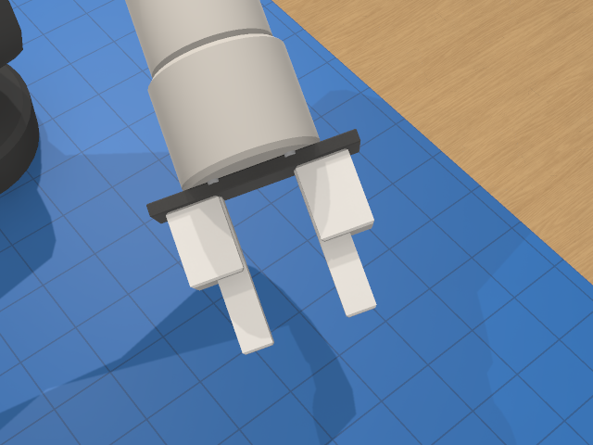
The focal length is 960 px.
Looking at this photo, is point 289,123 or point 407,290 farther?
point 407,290

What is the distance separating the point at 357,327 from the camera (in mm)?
539

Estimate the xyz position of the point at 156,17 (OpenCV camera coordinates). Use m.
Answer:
(-0.058, -0.085, 0.399)

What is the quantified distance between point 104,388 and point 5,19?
20.5 cm

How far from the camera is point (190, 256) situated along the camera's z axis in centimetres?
39.9

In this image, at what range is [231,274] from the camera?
0.40m

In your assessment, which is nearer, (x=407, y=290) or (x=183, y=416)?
(x=183, y=416)

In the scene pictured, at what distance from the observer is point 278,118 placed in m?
0.39

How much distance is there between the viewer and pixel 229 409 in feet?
1.67

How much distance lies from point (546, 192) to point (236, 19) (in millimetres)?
1323

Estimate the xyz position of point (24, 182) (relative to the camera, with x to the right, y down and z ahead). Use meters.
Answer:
(-0.166, -0.025, 0.587)

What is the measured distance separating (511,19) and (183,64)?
1.59m

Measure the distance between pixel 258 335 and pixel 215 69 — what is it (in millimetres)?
110

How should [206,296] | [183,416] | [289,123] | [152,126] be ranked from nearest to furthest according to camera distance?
[289,123], [183,416], [206,296], [152,126]

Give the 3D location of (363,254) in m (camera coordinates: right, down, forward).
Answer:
(0.040, 0.019, 0.567)

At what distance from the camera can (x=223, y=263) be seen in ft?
1.31

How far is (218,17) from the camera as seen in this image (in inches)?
15.51

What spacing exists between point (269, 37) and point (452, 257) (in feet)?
0.72

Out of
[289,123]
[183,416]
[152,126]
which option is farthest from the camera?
[152,126]

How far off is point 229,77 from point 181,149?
1.42 inches

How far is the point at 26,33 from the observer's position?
659 millimetres

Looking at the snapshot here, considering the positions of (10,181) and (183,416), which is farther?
(10,181)

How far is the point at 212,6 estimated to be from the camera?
394 mm
